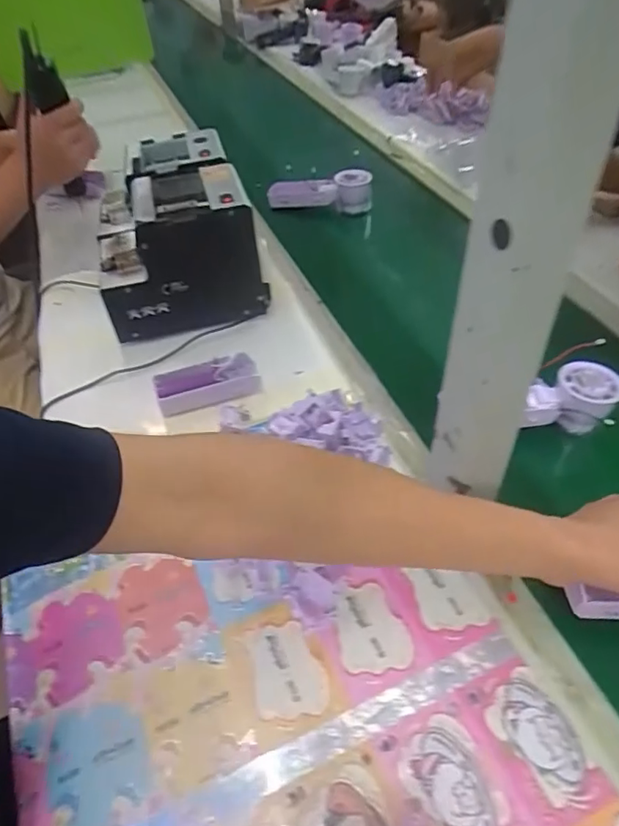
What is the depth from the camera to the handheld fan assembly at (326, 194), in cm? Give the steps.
Opposite edges: (266, 192), (372, 192)
Real size across the line of sight: about 17.7 cm
Size in the image = 372 - 266 = 106 px
Focal length: about 550 px
Distance from the camera = focal length * real size / size in the image = 550 * 17.7 / 106 = 91.8 cm
